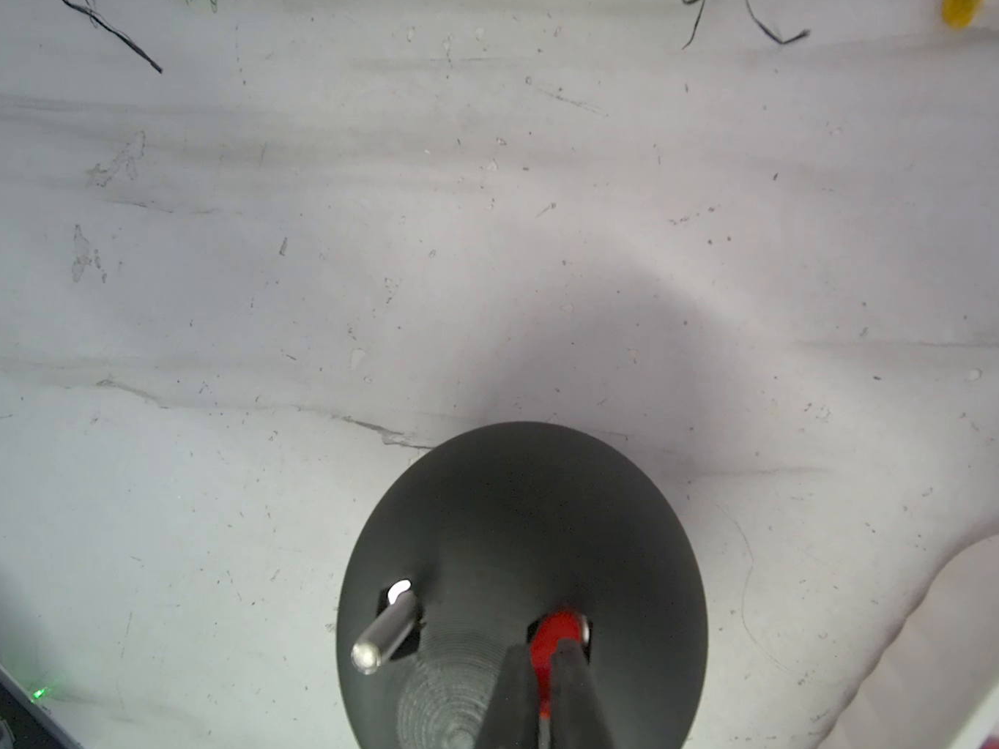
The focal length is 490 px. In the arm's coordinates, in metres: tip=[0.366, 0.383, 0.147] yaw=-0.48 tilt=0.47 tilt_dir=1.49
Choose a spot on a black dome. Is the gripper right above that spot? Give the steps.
Black dome: pixel (528, 508)
Where the gripper would land: (557, 620)
Gap right in the picture ≈ -0.010 m
Gap up in the picture ≈ 0.022 m
Picture right, in the arm's axes = (cos(yaw), sin(yaw)) = (cos(-0.48), sin(-0.48)) = (0.887, -0.462)
Picture up, in the arm's axes = (-sin(yaw), cos(yaw)) = (0.462, 0.887)
Move = gap right · picture right + gap up · picture up = -0.010 · (0.887, -0.462) + 0.022 · (0.462, 0.887) = (0.001, 0.024) m
New position = tip + move = (0.366, 0.383) + (0.001, 0.024) = (0.367, 0.407) m
Length of the move = √(0.001² + 0.024²) = 0.024 m
Lined up (within 0.02 m)? 0.024 ≥ 0.02, so no
